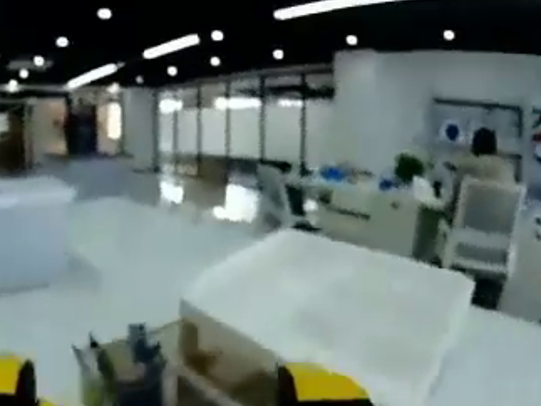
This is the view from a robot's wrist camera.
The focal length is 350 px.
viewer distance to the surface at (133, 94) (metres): 5.7
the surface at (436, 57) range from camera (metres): 4.7
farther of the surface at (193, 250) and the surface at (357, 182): surface at (357, 182)
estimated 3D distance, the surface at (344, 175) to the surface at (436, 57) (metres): 2.7
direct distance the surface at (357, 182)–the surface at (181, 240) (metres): 2.5
